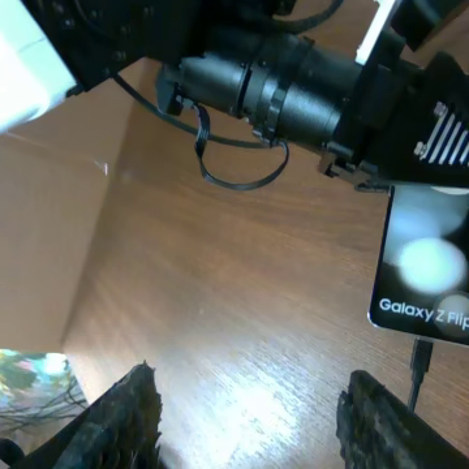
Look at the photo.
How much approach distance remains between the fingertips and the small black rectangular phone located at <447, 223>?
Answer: approximately 17.1 centimetres
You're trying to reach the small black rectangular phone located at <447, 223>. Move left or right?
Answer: right
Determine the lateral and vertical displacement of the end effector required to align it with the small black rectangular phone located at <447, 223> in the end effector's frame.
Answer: 11.9 centimetres to the right; 3.3 centimetres down
